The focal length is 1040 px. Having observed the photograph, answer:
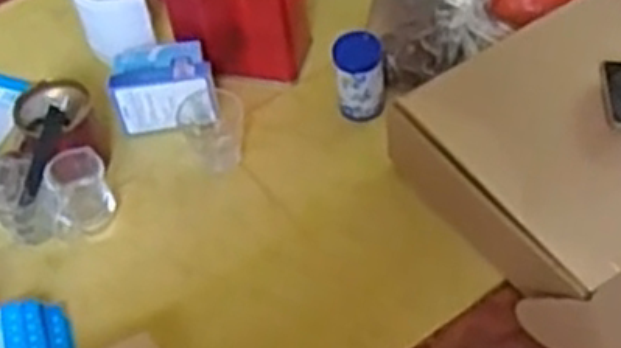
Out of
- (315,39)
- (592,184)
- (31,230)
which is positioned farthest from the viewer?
(315,39)

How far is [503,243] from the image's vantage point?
3.097ft

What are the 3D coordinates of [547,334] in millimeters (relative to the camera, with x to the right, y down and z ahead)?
(195, 133, 849)

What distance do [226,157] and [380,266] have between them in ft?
0.640

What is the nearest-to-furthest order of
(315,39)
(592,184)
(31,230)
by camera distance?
(592,184) → (31,230) → (315,39)

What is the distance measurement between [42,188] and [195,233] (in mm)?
147

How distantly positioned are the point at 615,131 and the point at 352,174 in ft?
0.862

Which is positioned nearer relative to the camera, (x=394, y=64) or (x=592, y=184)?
(x=592, y=184)

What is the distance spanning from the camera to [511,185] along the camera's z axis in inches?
35.35

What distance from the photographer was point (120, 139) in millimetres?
1072

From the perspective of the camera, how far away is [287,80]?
43.92 inches

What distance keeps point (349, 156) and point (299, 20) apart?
0.165m

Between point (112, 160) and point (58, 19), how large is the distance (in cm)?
23.3

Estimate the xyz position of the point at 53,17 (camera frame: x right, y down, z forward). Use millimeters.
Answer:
(-295, -180, 1204)

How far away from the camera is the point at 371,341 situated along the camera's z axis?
919mm

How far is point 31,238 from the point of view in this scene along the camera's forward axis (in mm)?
1009

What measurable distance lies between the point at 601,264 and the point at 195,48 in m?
0.464

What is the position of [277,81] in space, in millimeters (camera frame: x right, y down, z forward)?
(-35, -100, 1122)

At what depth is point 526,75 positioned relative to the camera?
3.110 feet

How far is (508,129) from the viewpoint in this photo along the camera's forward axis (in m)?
0.927

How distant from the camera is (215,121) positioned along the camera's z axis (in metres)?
1.047

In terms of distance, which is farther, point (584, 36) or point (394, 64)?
point (394, 64)
